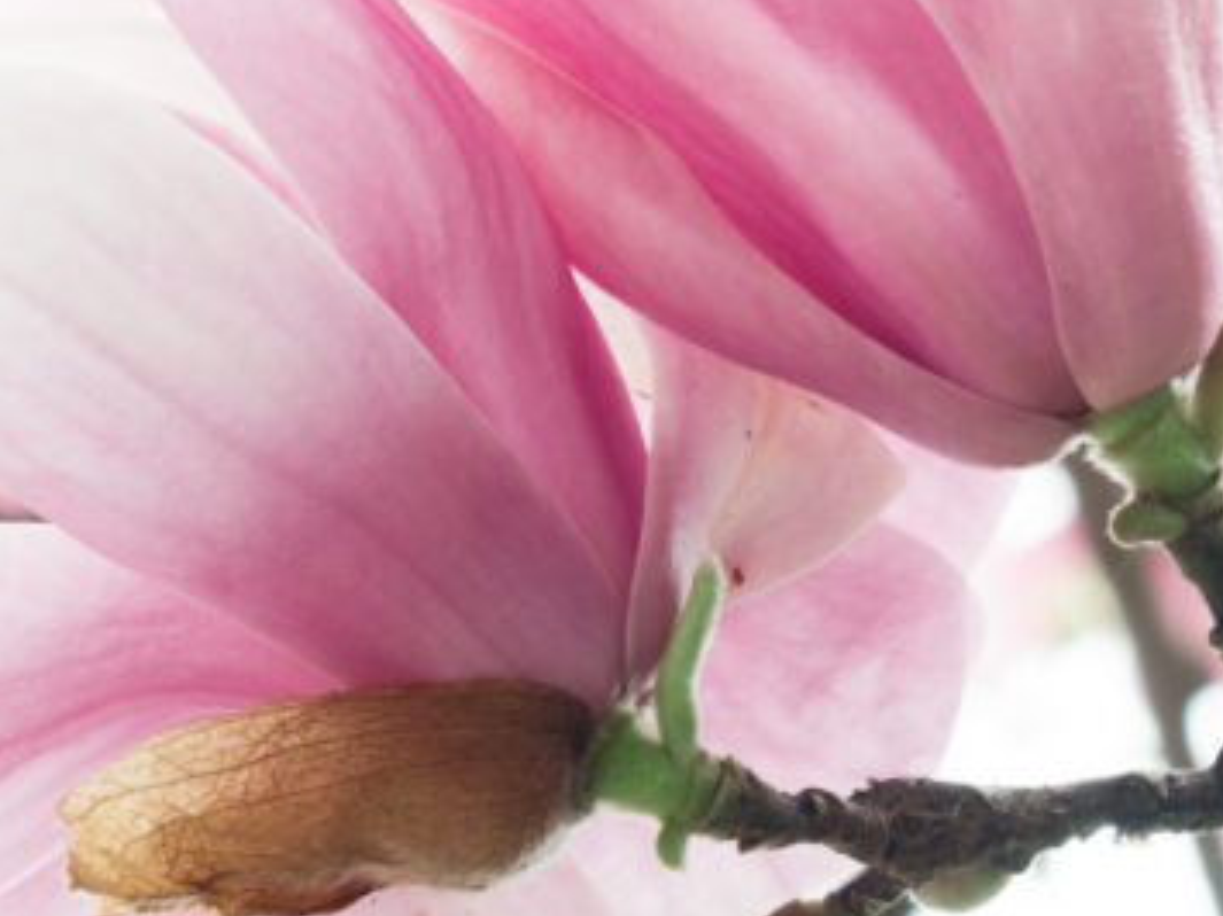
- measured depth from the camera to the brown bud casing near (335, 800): 12.5 in
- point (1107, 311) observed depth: 13.1 in
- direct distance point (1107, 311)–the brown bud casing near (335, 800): 2.9 in
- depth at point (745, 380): 13.4 in
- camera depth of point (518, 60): 13.3 in
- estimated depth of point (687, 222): 13.2 in
